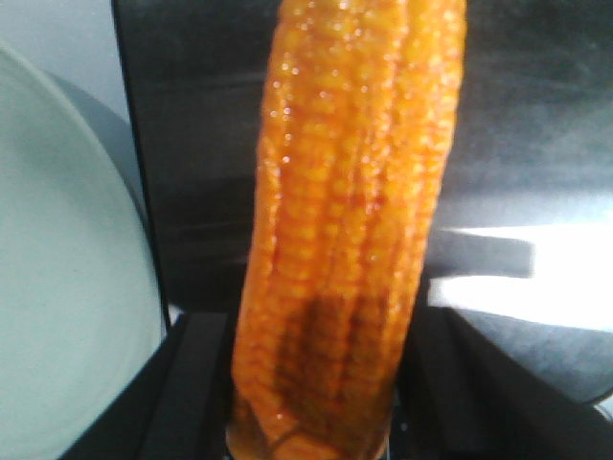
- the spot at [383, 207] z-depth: 97 millimetres.
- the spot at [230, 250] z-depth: 138 millimetres.
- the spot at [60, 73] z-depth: 165 millimetres.
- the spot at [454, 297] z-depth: 134 millimetres.
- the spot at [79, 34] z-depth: 165 millimetres.
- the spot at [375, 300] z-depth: 99 millimetres.
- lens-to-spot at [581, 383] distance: 136 millimetres.
